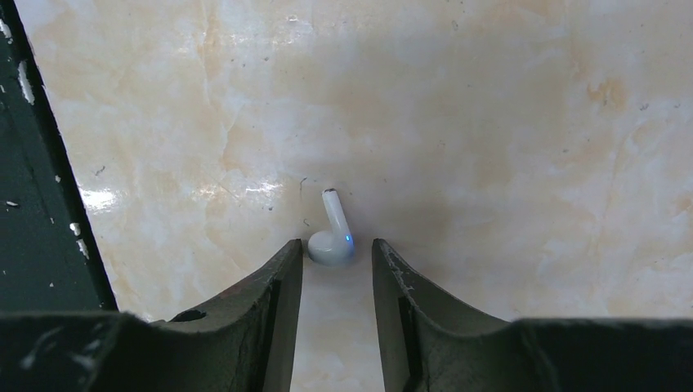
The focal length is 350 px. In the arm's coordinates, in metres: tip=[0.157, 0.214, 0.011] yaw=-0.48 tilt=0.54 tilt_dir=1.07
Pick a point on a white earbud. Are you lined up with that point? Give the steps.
White earbud: at (330, 244)
Spot straight below the gripper: (337, 245)
Gap right in the picture ≈ -0.003 m
Gap up in the picture ≈ 0.001 m
Picture right, in the arm's axes = (cos(yaw), sin(yaw)) = (cos(-0.48), sin(-0.48)) = (0.887, -0.462)
Picture up, in the arm's axes = (-sin(yaw), cos(yaw)) = (0.462, 0.887)
Move = gap right × picture right + gap up × picture up = -0.003 × (0.887, -0.462) + 0.001 × (0.462, 0.887) = (-0.002, 0.002) m
Target = tip + move = (0.157, 0.214) + (-0.002, 0.002) = (0.155, 0.216) m
Distance to move = √((-0.002)² + 0.002²) = 0.003 m
Lined up (within 0.02 m)? 0.003 < 0.02, so yes
